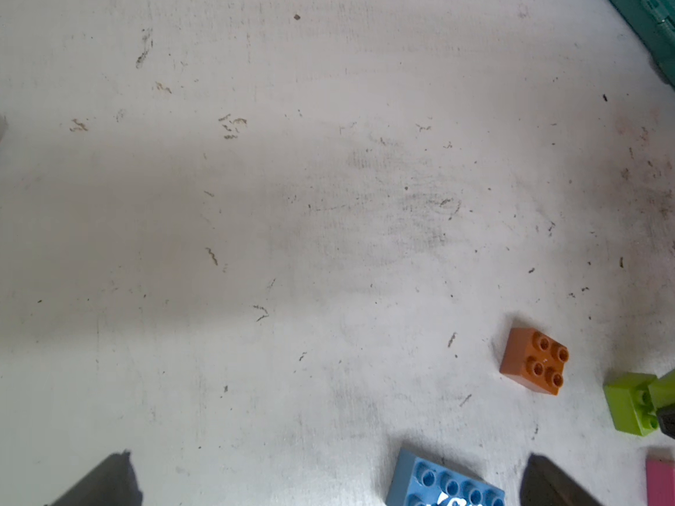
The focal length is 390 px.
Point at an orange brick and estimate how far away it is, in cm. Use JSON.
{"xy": [534, 361], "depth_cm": 25.1}
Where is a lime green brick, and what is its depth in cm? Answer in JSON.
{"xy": [627, 392], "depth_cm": 27.5}
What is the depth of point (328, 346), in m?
0.236
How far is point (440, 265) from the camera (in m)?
0.267
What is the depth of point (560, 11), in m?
0.344
